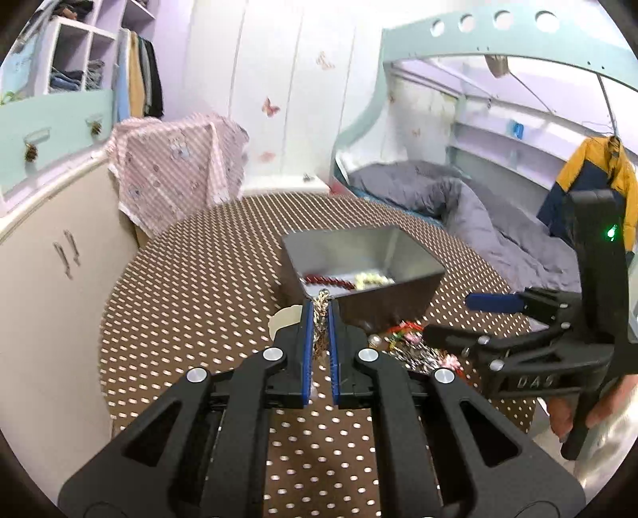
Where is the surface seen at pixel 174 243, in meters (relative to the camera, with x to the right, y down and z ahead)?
(-0.209, -0.004, 0.312)

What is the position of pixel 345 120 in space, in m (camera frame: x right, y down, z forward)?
(0.181, -0.912, 1.615)

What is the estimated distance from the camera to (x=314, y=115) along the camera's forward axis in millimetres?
1543

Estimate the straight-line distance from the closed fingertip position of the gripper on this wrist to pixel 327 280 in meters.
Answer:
0.15

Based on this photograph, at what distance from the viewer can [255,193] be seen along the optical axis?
1.42 meters

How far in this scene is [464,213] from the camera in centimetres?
89.7

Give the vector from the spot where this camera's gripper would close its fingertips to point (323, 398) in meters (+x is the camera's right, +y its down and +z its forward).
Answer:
(0.003, 0.081, 0.032)

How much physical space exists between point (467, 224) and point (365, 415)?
92.4 centimetres

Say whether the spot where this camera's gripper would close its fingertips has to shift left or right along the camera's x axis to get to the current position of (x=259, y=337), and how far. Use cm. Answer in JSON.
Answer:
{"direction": "left", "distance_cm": 5.4}

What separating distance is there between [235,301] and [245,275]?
45mm

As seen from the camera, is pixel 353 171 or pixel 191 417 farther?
pixel 353 171

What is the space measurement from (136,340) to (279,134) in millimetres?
1628

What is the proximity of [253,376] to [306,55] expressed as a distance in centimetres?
179.6

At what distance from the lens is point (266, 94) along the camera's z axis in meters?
1.37

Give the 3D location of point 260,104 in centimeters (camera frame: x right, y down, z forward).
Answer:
(-39.5, -93.5, 140.2)

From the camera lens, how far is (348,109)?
5.158 feet

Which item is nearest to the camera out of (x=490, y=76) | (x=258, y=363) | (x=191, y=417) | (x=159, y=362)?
(x=191, y=417)

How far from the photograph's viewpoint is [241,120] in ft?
4.67

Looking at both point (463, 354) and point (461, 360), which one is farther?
point (461, 360)

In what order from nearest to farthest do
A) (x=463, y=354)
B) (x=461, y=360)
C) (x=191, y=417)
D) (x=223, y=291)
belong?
1. (x=191, y=417)
2. (x=463, y=354)
3. (x=461, y=360)
4. (x=223, y=291)

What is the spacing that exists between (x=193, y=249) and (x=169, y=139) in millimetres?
747

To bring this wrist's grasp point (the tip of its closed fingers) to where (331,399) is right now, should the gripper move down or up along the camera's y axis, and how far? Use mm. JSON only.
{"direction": "down", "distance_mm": 82}

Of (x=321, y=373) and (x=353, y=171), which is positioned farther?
(x=353, y=171)

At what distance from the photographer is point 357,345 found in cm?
8.5

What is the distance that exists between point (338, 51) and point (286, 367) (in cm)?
186.2

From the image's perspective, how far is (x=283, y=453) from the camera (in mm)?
120

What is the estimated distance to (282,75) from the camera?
4.355ft
